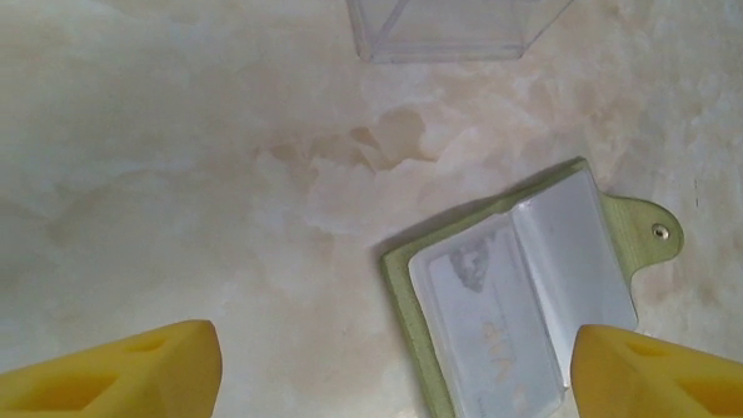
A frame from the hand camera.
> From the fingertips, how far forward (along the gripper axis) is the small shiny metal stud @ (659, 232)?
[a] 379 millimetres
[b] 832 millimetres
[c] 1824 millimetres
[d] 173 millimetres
[d] 173 millimetres
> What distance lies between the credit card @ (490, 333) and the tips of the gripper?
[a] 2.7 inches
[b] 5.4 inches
[b] 5.4 inches
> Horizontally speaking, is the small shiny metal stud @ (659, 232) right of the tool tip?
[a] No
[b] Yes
[b] Yes
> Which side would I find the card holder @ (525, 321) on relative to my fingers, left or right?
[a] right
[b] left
[a] right
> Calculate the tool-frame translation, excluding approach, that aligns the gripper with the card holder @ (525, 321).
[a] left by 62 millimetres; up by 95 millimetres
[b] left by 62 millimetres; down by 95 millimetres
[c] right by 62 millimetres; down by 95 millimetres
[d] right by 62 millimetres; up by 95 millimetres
[c] right by 62 millimetres; down by 95 millimetres
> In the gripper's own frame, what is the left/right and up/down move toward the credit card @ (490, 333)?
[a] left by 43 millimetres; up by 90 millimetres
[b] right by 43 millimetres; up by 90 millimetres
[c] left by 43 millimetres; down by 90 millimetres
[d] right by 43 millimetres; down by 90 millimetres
[d] right by 43 millimetres; down by 90 millimetres
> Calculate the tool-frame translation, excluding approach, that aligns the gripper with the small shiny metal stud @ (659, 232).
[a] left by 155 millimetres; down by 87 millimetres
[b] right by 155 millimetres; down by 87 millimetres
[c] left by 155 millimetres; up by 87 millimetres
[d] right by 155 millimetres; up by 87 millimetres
[b] right by 155 millimetres; down by 87 millimetres
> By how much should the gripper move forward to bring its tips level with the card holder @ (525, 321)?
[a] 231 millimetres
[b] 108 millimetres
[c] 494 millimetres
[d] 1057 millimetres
[b] 108 millimetres
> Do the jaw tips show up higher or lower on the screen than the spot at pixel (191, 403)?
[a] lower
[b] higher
[b] higher
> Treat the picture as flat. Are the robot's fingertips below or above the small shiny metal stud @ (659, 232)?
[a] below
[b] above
[a] below
